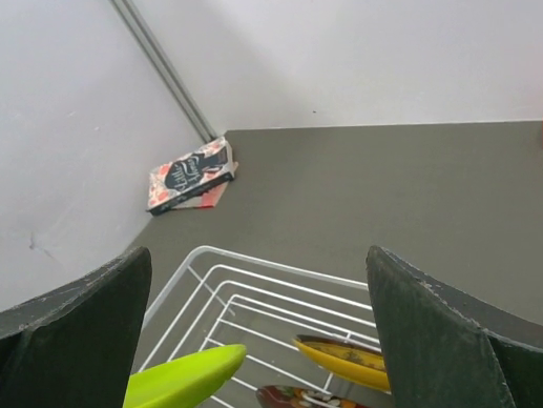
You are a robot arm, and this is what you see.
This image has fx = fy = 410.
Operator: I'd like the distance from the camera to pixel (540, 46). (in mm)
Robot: 544
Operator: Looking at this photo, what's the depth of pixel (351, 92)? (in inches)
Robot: 29.7
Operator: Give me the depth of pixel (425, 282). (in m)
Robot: 0.108
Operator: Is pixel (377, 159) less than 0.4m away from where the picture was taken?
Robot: No
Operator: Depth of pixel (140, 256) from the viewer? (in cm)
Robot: 13.4
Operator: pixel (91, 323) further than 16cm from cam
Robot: No
